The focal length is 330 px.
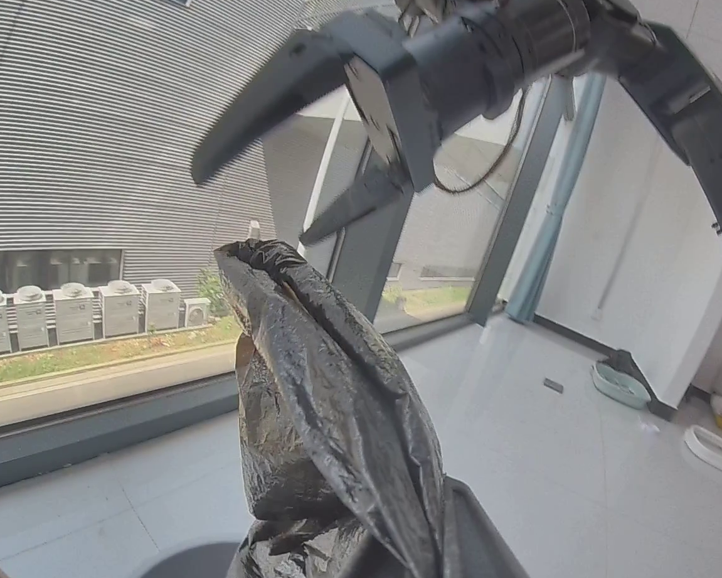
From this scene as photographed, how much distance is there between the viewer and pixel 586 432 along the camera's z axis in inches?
41.09

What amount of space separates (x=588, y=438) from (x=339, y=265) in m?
1.143

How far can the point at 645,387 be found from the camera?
5.152 feet

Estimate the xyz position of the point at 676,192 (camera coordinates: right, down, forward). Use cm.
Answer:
(262.6, -90.7, 193.1)

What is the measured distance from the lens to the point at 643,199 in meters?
2.141

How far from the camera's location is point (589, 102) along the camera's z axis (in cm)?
213.0

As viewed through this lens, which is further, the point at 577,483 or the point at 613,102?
the point at 613,102

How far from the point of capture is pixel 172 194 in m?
0.587

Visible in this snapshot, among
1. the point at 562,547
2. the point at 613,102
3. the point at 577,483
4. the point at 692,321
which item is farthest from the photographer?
the point at 613,102

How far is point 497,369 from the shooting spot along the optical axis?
1478mm

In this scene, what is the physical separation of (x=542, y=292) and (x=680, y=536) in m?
2.490

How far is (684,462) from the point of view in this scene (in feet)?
2.945

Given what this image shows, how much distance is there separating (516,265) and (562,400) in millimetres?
1606

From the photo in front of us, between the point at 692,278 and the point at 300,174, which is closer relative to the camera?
the point at 300,174

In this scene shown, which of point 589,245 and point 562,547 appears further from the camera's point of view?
point 589,245

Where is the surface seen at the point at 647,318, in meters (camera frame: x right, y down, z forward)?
(2.486, 0.221, 2.162)

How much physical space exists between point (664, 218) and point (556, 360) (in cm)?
170.6

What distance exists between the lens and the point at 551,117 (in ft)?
6.104

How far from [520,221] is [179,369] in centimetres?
210.8

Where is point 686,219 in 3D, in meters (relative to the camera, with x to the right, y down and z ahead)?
(2.687, -0.660, 1.884)

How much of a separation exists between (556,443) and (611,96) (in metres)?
3.074

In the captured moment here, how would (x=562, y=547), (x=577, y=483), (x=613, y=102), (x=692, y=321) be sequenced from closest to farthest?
(x=562, y=547), (x=577, y=483), (x=692, y=321), (x=613, y=102)

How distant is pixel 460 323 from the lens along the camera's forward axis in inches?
78.86
